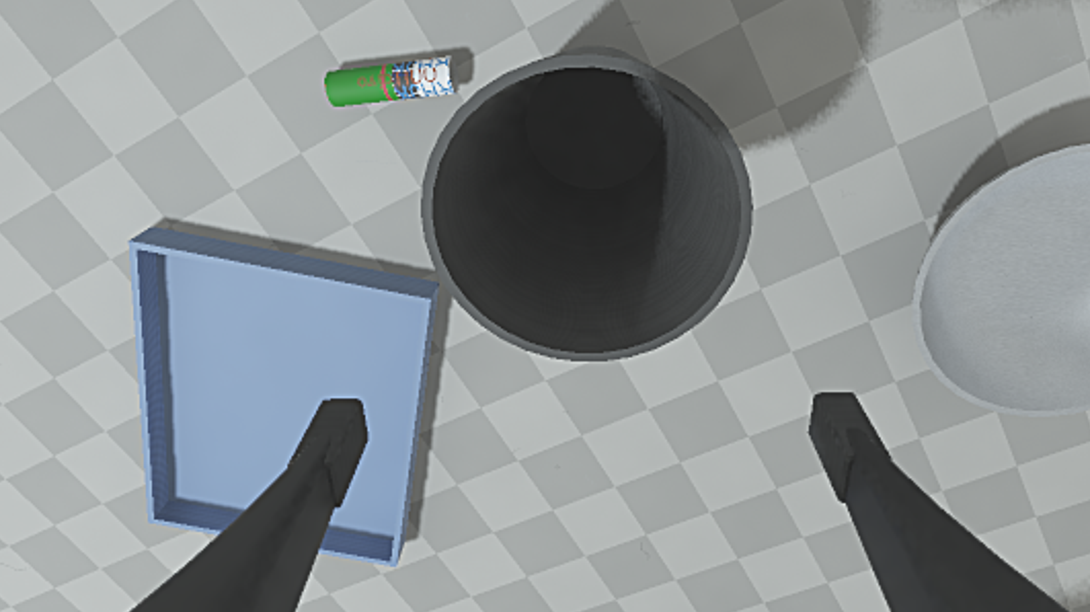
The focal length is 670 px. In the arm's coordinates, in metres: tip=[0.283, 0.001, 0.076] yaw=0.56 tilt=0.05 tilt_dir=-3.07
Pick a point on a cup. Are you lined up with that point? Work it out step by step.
Cup: pixel (586, 206)
Where the gripper would land: (600, 146)
Error right in the picture ≈ -0.006 m
Error up in the picture ≈ -0.020 m
Picture right, in the arm's axes = (cos(yaw), sin(yaw)) = (cos(0.56), sin(0.56)) = (0.847, 0.531)
Picture up, in the arm's axes = (-sin(yaw), cos(yaw)) = (-0.531, 0.847)
Move = error right × picture right + error up × picture up = -0.006 × (0.847, 0.531) + (-0.020) × (-0.531, 0.847) = (0.006, -0.020) m
Goal = tip + move = (0.283, 0.001) + (0.006, -0.020) = (0.289, -0.019) m
Distance to move = √(0.006² + (-0.020)²) = 0.021 m
Lined up (within 0.02 m)? 0.021 ≥ 0.02, so no
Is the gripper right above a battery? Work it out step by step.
Battery: pixel (393, 81)
Where the gripper would land: (600, 146)
Error right in the picture ≈ -0.079 m
Error up in the picture ≈ 0.030 m
Picture right, in the arm's axes = (cos(yaw), sin(yaw)) = (cos(0.56), sin(0.56)) = (0.847, 0.531)
Picture up, in the arm's axes = (-sin(yaw), cos(yaw)) = (-0.531, 0.847)
Move = error right × picture right + error up × picture up = -0.079 × (0.847, 0.531) + 0.030 × (-0.531, 0.847) = (-0.083, -0.017) m
Goal = tip + move = (0.283, 0.001) + (-0.083, -0.017) = (0.200, -0.016) m
Distance to move = √((-0.083)² + (-0.017)²) = 0.085 m
Lined up (within 0.02 m)? 0.085 ≥ 0.02, so no
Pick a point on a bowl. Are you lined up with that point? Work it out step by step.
Bowl: pixel (1076, 278)
Where the gripper would land: (600, 146)
Error right in the picture ≈ 0.204 m
Error up in the picture ≈ -0.060 m
Picture right, in the arm's axes = (cos(yaw), sin(yaw)) = (cos(0.56), sin(0.56)) = (0.847, 0.531)
Picture up, in the arm's axes = (-sin(yaw), cos(yaw)) = (-0.531, 0.847)
Move = error right × picture right + error up × picture up = 0.204 × (0.847, 0.531) + (-0.060) × (-0.531, 0.847) = (0.205, 0.058) m
Goal = tip + move = (0.283, 0.001) + (0.205, 0.058) = (0.488, 0.059) m
Distance to move = √(0.205² + 0.058²) = 0.213 m
Lined up (within 0.02 m)? 0.213 ≥ 0.02, so no
